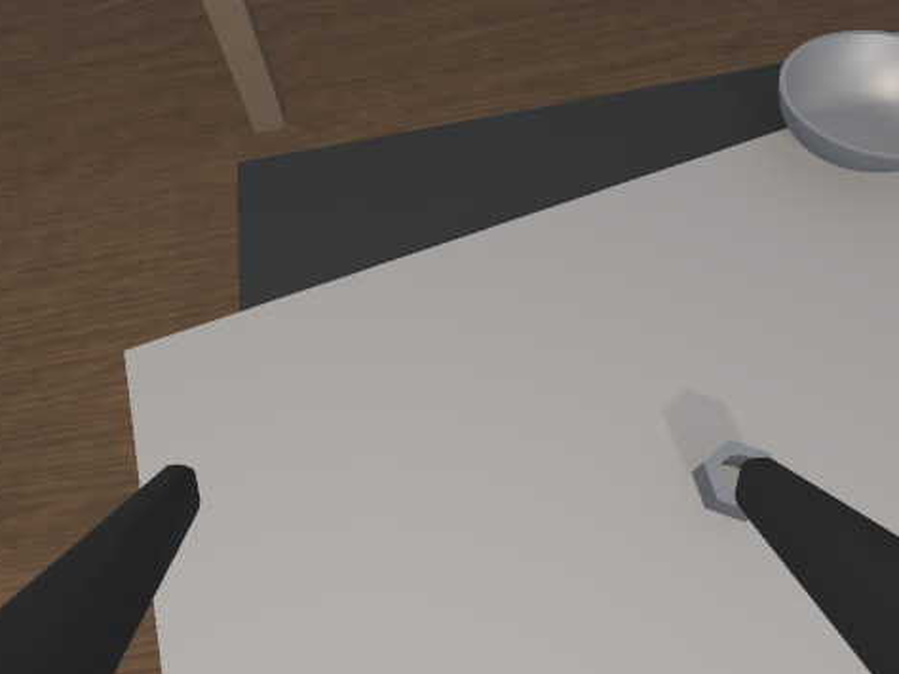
**What up/down adjustment of the end effector, in its own frame, centers it on the bowl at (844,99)?**
Up 8.1 cm.

**I'd like to know the vertical offset, gripper frame, from my fingers' line to the surface at (253,608).**
Down 10.9 cm.

**how far do the fingers have to go forward to get to the surface at (557,530)**
About 9.0 cm.

